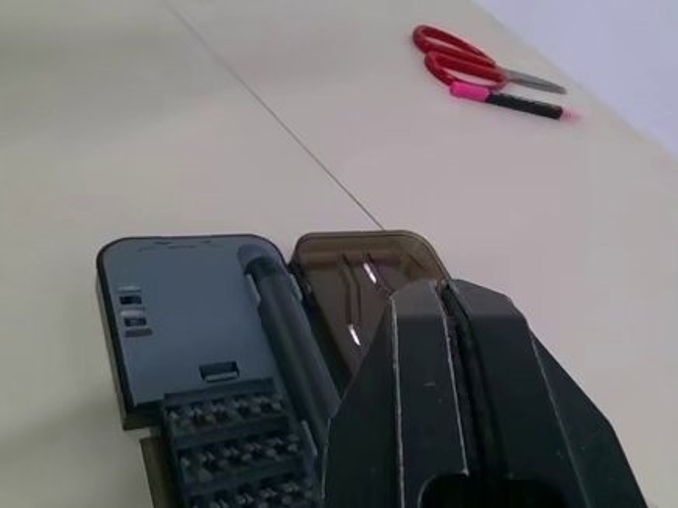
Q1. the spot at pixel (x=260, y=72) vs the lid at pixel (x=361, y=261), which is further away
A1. The spot at pixel (x=260, y=72)

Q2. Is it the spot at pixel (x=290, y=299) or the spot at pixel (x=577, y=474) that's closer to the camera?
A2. The spot at pixel (x=577, y=474)

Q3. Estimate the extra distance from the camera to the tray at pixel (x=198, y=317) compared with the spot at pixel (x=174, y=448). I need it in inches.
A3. 1.6 inches

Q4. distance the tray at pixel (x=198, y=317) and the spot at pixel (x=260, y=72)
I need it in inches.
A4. 9.5 inches

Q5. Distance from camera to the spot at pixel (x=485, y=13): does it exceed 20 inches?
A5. Yep

